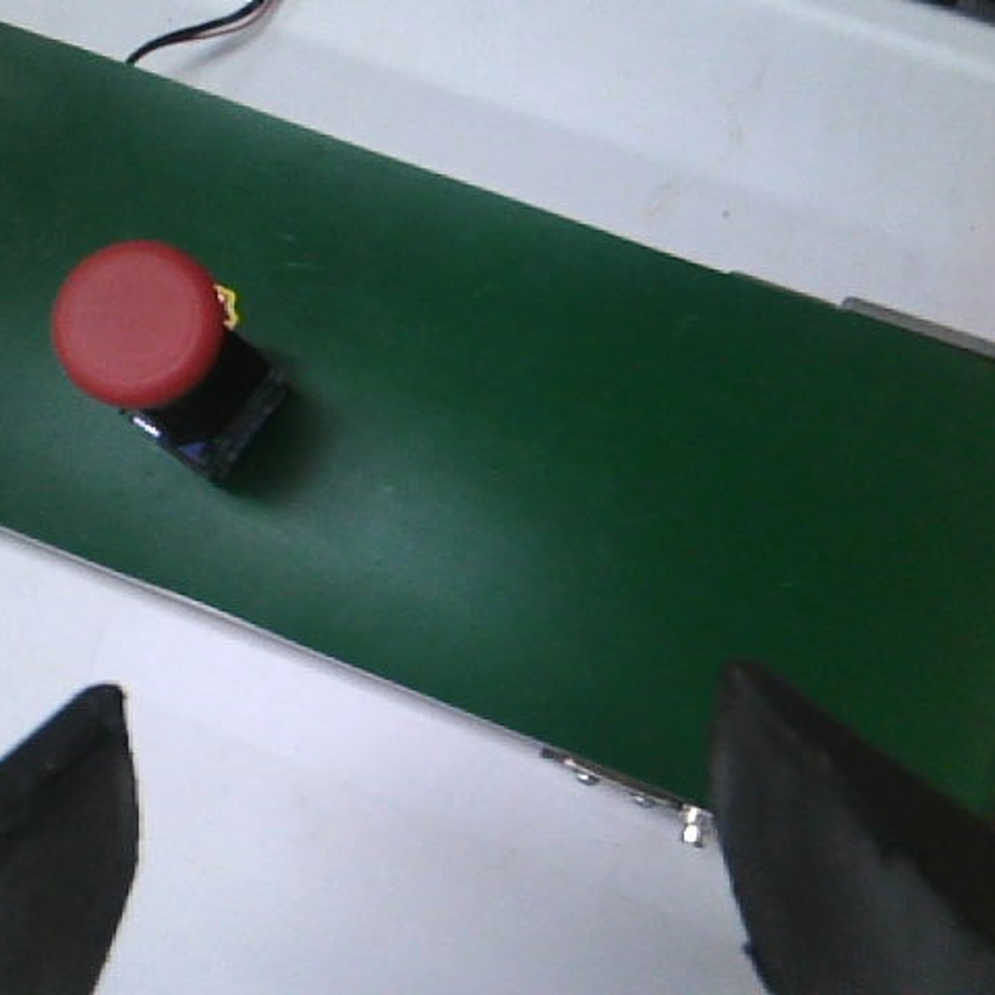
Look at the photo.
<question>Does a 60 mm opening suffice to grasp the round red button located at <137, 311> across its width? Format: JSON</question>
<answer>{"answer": true}</answer>
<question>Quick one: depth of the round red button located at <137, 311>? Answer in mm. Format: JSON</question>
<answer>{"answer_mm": 226}</answer>
